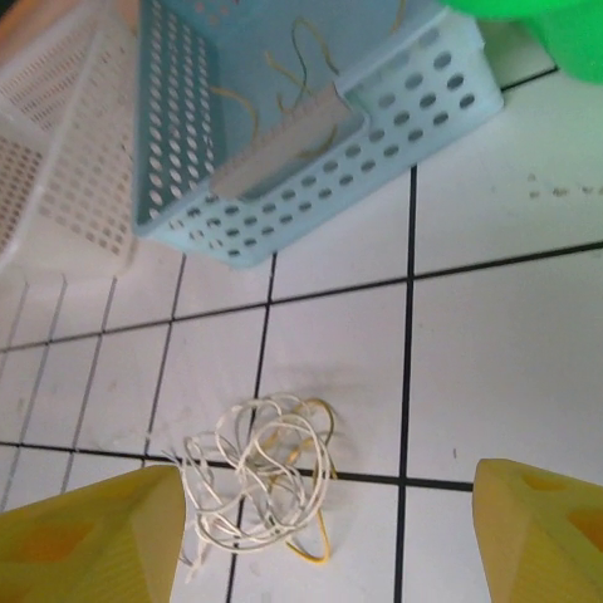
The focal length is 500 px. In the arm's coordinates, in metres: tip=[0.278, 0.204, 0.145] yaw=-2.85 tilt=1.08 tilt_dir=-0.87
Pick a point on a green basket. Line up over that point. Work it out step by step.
Green basket: pixel (601, 40)
Going straight down, the gripper lands at: (538, 523)
Offset right in the image ≈ 0.074 m
Offset up in the image ≈ 0.163 m
Image right, in the arm's axes = (cos(yaw), sin(yaw)) = (cos(-2.85), sin(-2.85)) = (-0.958, -0.287)
Image up, in the arm's axes = (-sin(yaw), cos(yaw)) = (0.287, -0.958)
Move = offset right × image right + offset up × image up = 0.074 × (-0.958, -0.287) + 0.163 × (0.287, -0.958) = (-0.024, -0.177) m
New position = tip + move = (0.278, 0.204) + (-0.024, -0.177) = (0.254, 0.027) m
Distance to move = √((-0.024)² + (-0.177)²) = 0.179 m
Already lined up (within 0.02 m)? 0.179 ≥ 0.02, so no
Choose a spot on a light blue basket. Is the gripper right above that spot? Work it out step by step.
Light blue basket: pixel (413, 87)
Going straight down, the gripper lands at: (538, 523)
Offset right in the image ≈ 0.002 m
Offset up in the image ≈ 0.181 m
Image right, in the arm's axes = (cos(yaw), sin(yaw)) = (cos(-2.85), sin(-2.85)) = (-0.958, -0.287)
Image up, in the arm's axes = (-sin(yaw), cos(yaw)) = (0.287, -0.958)
Move = offset right × image right + offset up × image up = 0.002 × (-0.958, -0.287) + 0.181 × (0.287, -0.958) = (0.050, -0.174) m
New position = tip + move = (0.278, 0.204) + (0.050, -0.174) = (0.328, 0.030) m
Distance to move = √(0.050² + (-0.174)²) = 0.181 m
Lined up (within 0.02 m)? 0.181 ≥ 0.02, so no
